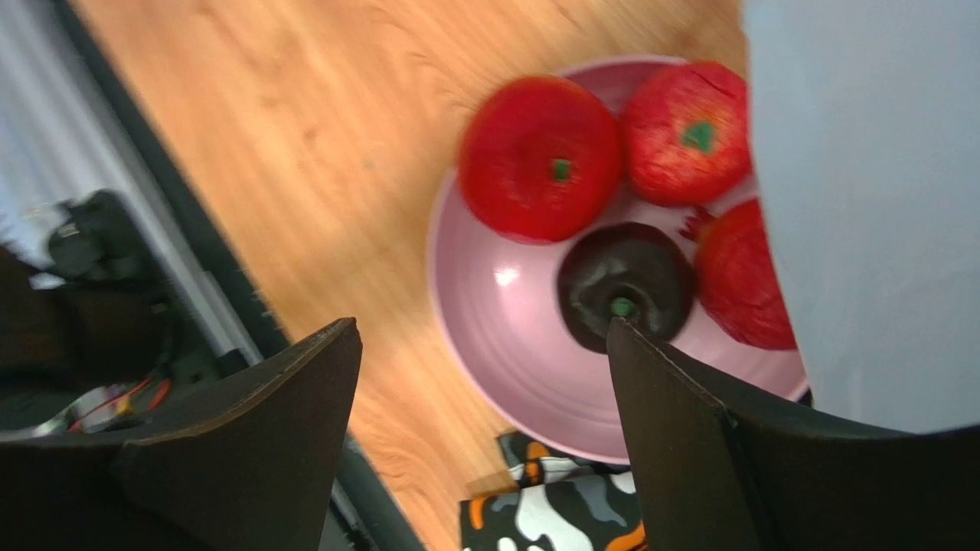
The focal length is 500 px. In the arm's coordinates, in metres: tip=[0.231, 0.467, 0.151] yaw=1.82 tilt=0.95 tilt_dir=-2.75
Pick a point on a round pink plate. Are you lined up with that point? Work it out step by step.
Round pink plate: at (506, 344)
Going straight down, the gripper lands at: (530, 316)
Error right in the image ≈ -0.013 m
Error up in the image ≈ -0.015 m
Image right, in the arm's axes = (cos(yaw), sin(yaw)) = (cos(1.82), sin(1.82)) = (-0.247, 0.969)
Image up, in the arm's axes = (-sin(yaw), cos(yaw)) = (-0.969, -0.247)
Move = error right × image right + error up × image up = -0.013 × (-0.247, 0.969) + (-0.015) × (-0.969, -0.247) = (0.018, -0.009) m
New position = tip + move = (0.231, 0.467) + (0.018, -0.009) = (0.249, 0.458) m
Distance to move = √(0.018² + (-0.009)²) = 0.02012 m
Lined up (within 0.02 m)? 0.02012 ≥ 0.02, so no
